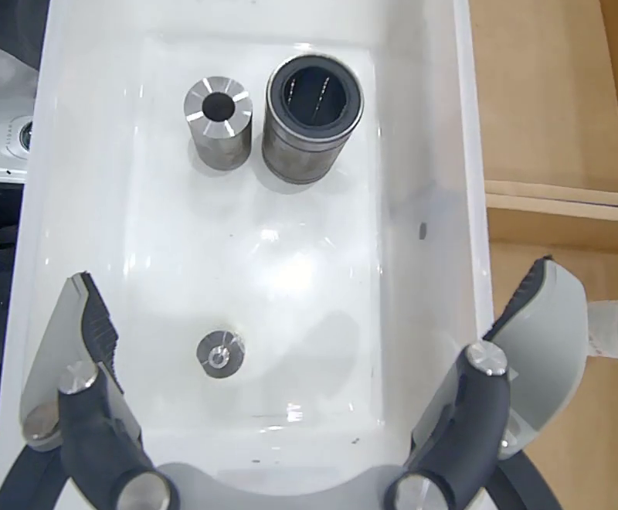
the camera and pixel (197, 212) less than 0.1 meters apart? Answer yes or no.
no
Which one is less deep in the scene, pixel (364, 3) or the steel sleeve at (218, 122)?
the steel sleeve at (218, 122)
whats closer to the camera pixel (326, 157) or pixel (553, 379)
pixel (553, 379)
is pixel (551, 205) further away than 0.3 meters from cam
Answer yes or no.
no
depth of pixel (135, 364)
0.226 meters
